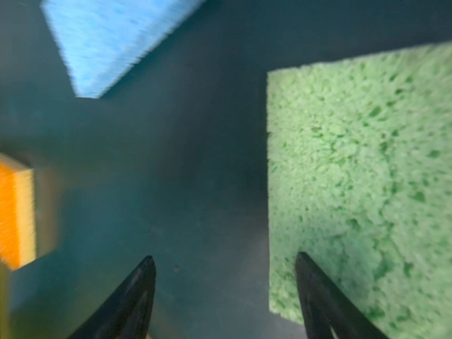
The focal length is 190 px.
> A shout from the camera bounces off each object. Which of the light blue sponge at pixel (x=105, y=34) or the orange sponge at pixel (x=4, y=176) sends its echo back quicker?
the light blue sponge
> If you stood facing the lens, would the light blue sponge at pixel (x=105, y=34) be on your right compared to the orange sponge at pixel (x=4, y=176)?
no
> If the light blue sponge at pixel (x=105, y=34) and the orange sponge at pixel (x=4, y=176) swapped places, would the light blue sponge at pixel (x=105, y=34) look bigger to the camera afterward?
no
> If a tape measure were stretched from the orange sponge at pixel (x=4, y=176) to the light blue sponge at pixel (x=105, y=34), which way would it unroll in the image, left or right?
right
> Seen from the camera, would moving rightward make the gripper's sideways miss of the green sponge at pixel (x=379, y=124) worse?
no
